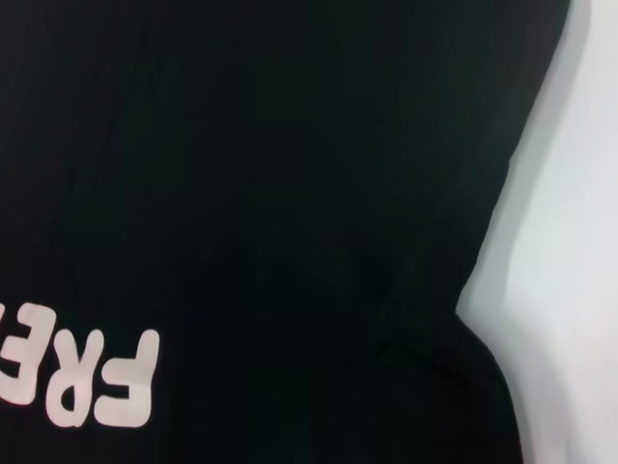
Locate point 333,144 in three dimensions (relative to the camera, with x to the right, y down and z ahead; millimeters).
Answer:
(9, -43, 281)

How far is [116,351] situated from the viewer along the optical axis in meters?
0.299

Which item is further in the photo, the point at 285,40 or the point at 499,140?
the point at 285,40

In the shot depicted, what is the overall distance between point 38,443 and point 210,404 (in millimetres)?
107

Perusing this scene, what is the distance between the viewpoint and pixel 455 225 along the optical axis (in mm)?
236

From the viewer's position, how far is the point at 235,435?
0.258 metres

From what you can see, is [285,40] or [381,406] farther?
[285,40]

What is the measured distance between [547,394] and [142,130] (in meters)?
0.250

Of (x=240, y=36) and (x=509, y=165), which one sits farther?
(x=240, y=36)

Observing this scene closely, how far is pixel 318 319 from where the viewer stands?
0.845ft

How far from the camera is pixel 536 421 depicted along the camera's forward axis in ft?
0.692

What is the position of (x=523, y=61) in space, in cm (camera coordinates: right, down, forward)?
(8.9, -7.4, 25.2)

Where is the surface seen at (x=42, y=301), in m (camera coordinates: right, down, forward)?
(-0.153, 0.038, 0.332)

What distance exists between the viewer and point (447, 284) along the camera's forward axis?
0.221m

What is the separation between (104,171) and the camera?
0.341m

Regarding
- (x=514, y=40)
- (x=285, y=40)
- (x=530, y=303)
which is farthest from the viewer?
(x=285, y=40)

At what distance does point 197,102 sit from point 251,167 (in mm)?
59

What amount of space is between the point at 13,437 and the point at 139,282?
10.7 cm

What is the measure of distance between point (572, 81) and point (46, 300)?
0.945 feet

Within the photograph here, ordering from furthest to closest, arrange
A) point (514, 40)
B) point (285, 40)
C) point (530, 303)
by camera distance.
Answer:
point (285, 40)
point (514, 40)
point (530, 303)

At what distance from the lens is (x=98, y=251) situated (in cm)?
32.5

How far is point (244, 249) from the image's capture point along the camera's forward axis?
28.5 centimetres

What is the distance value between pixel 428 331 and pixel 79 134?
0.251 metres
